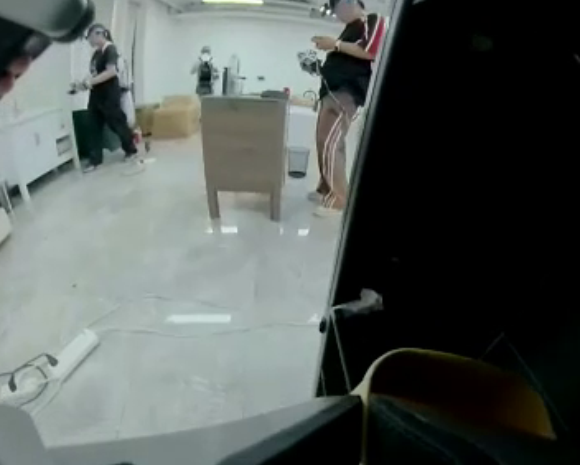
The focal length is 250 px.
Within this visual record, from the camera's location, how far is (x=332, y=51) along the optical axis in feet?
4.86

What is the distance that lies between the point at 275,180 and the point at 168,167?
1.80 metres

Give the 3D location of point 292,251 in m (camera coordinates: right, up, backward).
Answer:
(0.012, -0.106, -1.424)

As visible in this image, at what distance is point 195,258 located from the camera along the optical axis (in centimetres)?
138.4

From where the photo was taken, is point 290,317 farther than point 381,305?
Yes

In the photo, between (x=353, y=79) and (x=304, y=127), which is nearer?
(x=353, y=79)

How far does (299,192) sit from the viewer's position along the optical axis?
2173 millimetres

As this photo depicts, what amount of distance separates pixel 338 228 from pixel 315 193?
505 millimetres

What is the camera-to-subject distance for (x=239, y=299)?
111.8 centimetres

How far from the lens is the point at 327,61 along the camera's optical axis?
152.0cm

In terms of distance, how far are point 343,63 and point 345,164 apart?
2.157 feet

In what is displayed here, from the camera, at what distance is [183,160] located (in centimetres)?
298.1

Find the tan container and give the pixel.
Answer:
[467, 385]

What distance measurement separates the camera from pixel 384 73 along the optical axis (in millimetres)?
166

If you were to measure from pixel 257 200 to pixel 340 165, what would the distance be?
69.3 cm

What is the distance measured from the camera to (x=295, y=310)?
1045mm

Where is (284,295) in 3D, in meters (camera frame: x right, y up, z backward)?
(-0.032, -0.286, -1.126)

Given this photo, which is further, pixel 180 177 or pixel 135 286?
pixel 180 177
